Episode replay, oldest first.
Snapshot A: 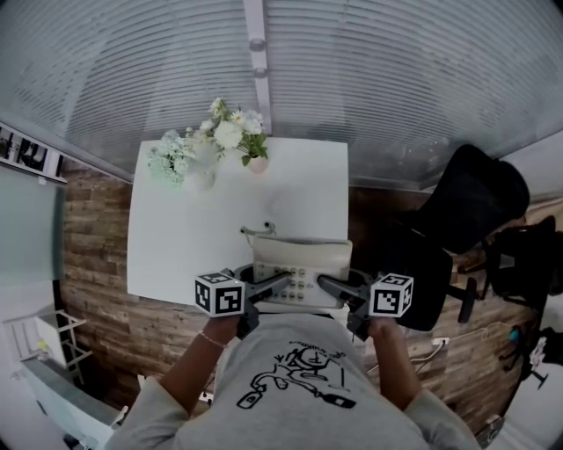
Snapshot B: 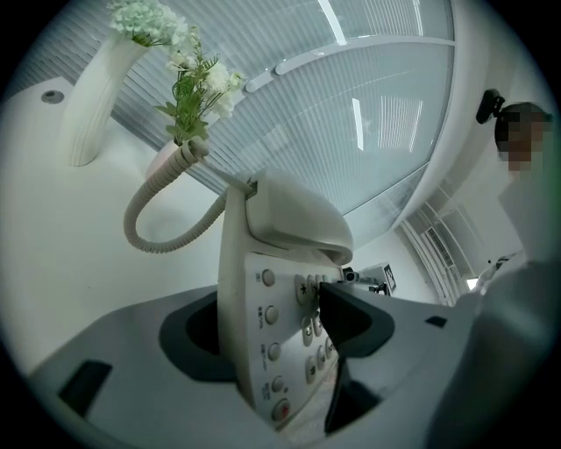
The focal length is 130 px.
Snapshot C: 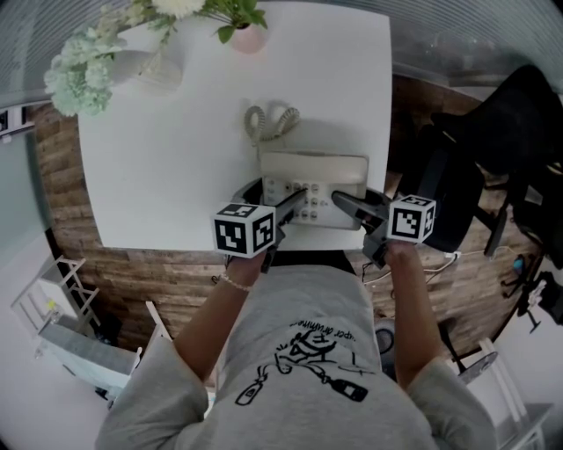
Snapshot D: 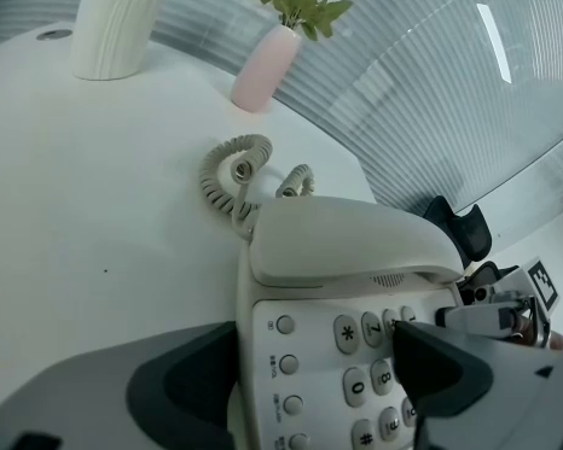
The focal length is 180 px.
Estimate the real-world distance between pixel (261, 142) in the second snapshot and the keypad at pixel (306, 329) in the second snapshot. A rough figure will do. About 52 cm.
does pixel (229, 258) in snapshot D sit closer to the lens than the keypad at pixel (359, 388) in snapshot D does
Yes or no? No.
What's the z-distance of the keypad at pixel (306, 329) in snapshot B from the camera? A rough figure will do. About 8 cm.
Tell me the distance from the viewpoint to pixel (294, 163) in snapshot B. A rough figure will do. About 55 cm.
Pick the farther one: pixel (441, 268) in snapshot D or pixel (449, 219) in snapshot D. Pixel (449, 219) in snapshot D.
